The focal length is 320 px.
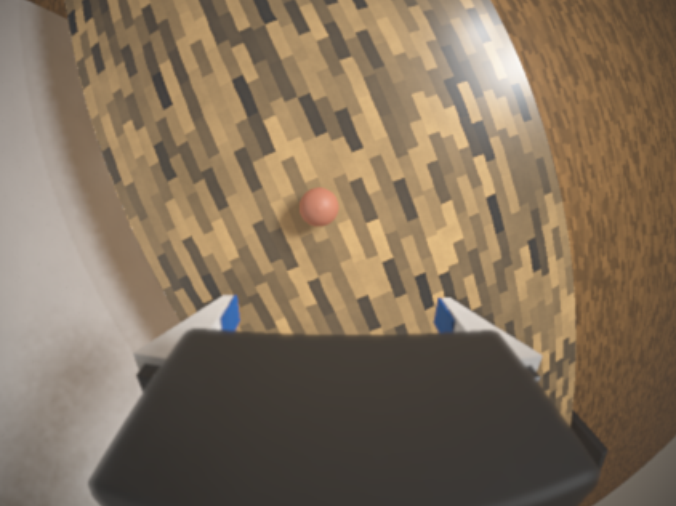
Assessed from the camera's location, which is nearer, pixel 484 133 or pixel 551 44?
pixel 484 133

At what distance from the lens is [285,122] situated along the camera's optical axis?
33.9cm

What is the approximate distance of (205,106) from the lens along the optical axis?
32.7 centimetres

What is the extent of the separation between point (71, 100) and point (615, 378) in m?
2.988

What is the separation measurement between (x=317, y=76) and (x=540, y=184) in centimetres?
32.2

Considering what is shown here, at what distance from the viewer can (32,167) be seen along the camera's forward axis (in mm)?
420

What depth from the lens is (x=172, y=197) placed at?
0.354 meters

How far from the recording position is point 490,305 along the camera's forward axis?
0.412 meters

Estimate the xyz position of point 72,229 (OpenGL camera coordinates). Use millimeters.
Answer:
(-561, 45, -513)

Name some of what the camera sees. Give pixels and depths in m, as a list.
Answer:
- ball [319,207]: 0.324 m

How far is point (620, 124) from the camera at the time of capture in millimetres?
1031

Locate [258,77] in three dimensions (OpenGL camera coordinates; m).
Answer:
(-0.091, 0.202, -0.322)

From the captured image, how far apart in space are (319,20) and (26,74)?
2.352 ft

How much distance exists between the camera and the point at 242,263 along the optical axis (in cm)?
38.0

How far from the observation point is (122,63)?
300 millimetres

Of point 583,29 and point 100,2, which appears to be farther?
point 583,29

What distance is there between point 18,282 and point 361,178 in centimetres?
57.5

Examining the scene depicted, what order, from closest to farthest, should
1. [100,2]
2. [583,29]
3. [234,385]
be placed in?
1. [234,385]
2. [100,2]
3. [583,29]
